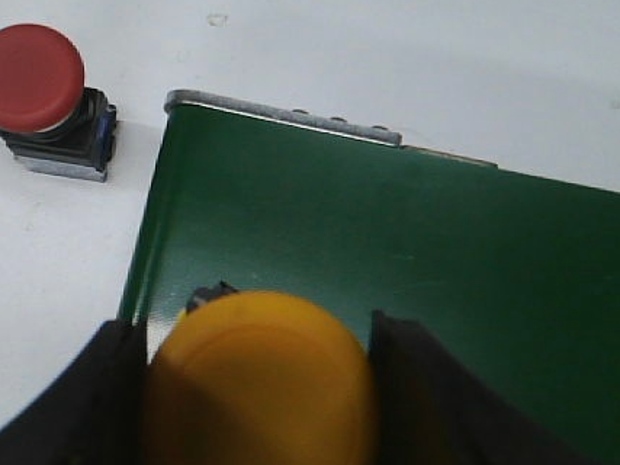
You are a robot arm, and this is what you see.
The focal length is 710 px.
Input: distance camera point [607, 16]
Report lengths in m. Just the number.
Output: 0.336
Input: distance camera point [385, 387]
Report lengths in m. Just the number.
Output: 0.118
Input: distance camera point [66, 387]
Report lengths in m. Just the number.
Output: 0.094
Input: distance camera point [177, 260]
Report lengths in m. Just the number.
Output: 0.225
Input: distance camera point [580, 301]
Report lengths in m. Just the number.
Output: 0.235
